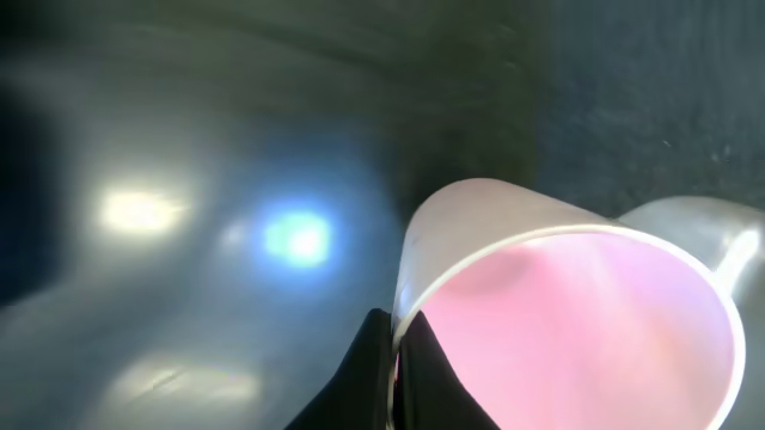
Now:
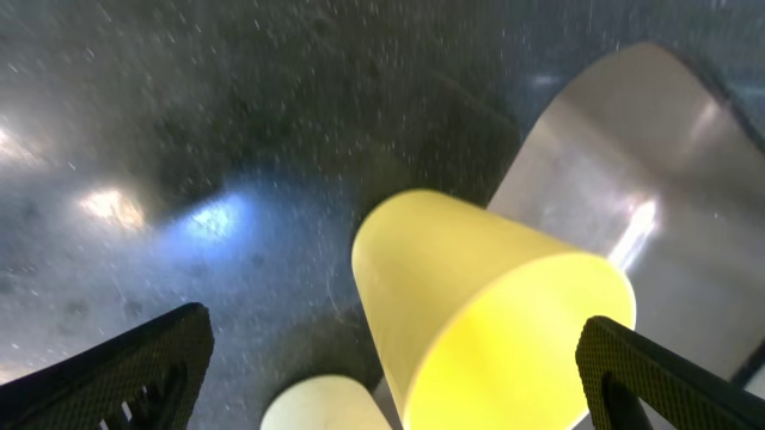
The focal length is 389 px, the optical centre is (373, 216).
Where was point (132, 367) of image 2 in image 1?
on the gripper
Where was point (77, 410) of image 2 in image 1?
on the gripper
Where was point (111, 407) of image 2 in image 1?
on the gripper
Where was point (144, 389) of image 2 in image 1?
on the gripper
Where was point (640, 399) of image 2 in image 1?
on the gripper
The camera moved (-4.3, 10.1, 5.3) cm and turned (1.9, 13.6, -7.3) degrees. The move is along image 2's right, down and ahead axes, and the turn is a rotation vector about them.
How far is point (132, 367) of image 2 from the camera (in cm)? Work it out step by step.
Match in image 1: it moves with the camera, so can't triangulate
Depth by eye ≈ 7.8 cm
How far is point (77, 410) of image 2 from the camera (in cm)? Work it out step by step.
Match in image 1: it moves with the camera, so can't triangulate
Depth by eye ≈ 6.6 cm
